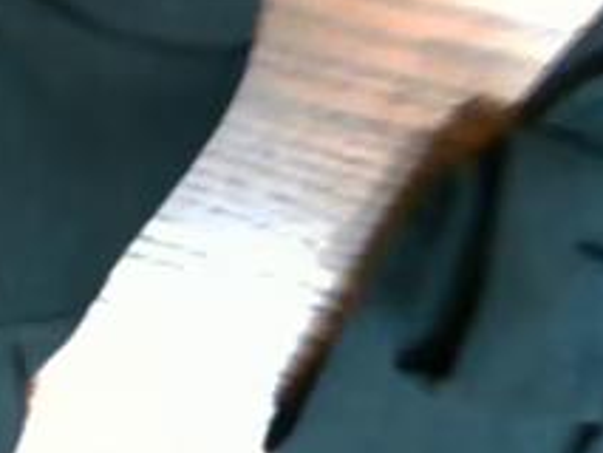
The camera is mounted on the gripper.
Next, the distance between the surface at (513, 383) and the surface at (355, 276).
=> ~0.048 m.
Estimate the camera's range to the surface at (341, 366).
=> ~0.216 m.
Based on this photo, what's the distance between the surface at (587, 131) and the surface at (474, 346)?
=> ~0.050 m.
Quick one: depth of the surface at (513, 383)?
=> ~0.196 m.
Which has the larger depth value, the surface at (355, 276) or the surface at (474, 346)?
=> The surface at (355, 276).
